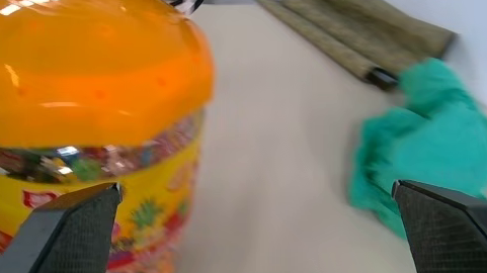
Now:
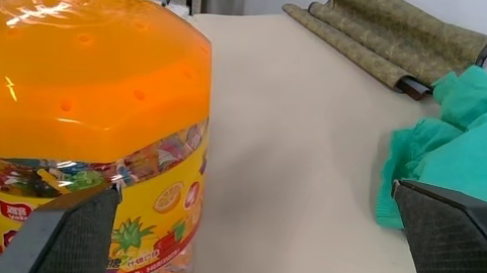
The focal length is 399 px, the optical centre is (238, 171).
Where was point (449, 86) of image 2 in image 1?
[413, 77]
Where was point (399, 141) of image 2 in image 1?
[369, 129]
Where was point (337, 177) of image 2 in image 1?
[314, 163]
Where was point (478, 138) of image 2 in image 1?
[440, 125]
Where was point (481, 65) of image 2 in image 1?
[440, 57]
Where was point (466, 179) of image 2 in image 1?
[430, 163]
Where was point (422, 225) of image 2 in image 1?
on the gripper
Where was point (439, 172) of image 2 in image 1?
[407, 157]
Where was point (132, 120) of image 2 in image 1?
[149, 112]
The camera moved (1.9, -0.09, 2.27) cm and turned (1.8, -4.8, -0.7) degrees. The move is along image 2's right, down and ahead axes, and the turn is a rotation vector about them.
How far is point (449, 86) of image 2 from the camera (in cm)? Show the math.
Match in image 1: (413, 77)
Lens distortion: small
With the camera's turn undone = (413, 77) rotated by (-1.8, 4.8, 0.7) degrees = (454, 89)
Shift in x = 454 − 449 = 5 px, too small to triangulate
Estimated depth ≈ 50.2 cm
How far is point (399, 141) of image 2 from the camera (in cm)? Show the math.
Match in image 1: (369, 129)
Lens distortion: small
With the camera's turn undone = (369, 129) rotated by (-1.8, 4.8, 0.7) degrees = (407, 142)
Shift in x = 407 − 399 = 8 px, too small to triangulate
Estimated depth ≈ 47.1 cm
